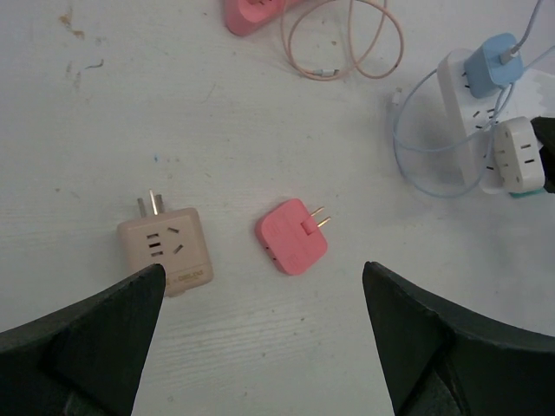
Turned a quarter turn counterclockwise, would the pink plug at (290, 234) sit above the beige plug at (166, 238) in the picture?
yes

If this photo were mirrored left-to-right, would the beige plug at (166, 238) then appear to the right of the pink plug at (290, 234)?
yes

